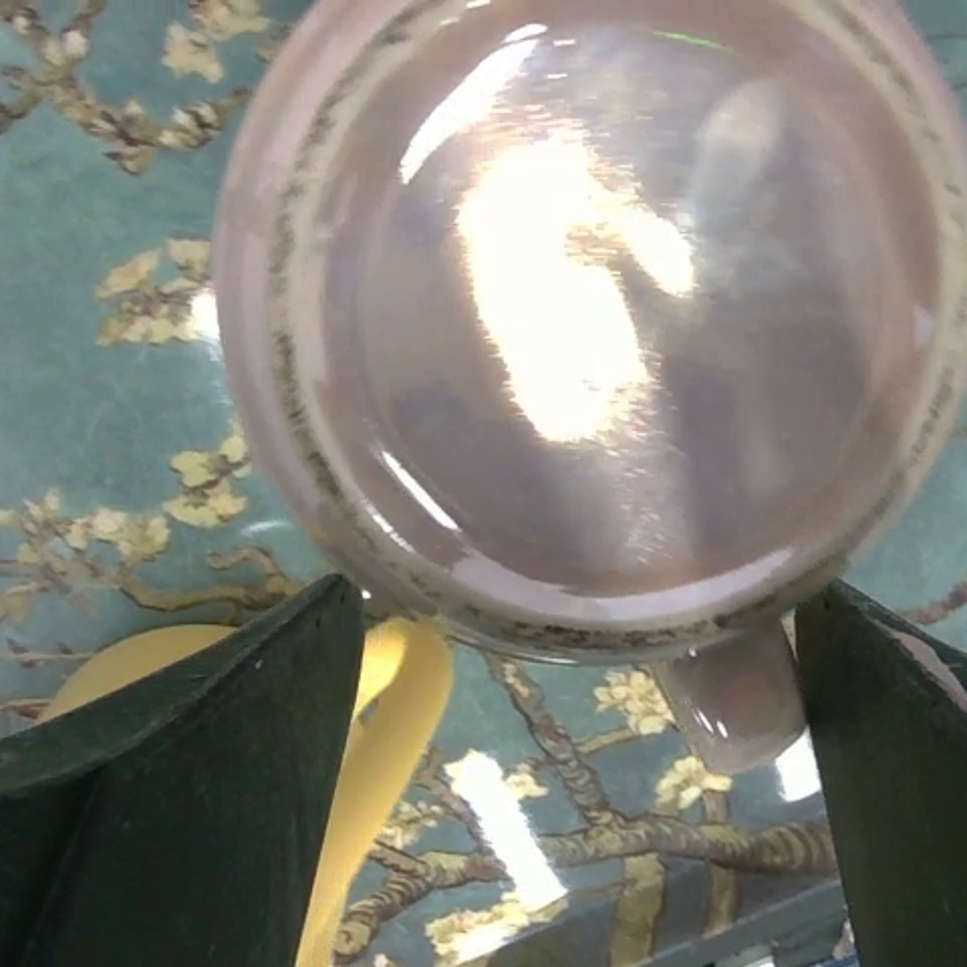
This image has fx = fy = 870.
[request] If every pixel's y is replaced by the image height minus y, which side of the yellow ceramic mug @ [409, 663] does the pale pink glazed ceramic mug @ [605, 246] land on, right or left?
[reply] Right.
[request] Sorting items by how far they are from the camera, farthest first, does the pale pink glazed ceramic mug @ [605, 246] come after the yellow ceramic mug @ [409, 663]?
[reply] Yes.
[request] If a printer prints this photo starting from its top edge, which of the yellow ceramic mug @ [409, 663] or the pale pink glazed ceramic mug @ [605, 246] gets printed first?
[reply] The pale pink glazed ceramic mug.
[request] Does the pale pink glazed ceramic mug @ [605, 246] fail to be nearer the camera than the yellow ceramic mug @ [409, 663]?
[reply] No.
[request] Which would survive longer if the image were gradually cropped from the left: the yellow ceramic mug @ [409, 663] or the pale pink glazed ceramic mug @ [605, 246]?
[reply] The pale pink glazed ceramic mug.
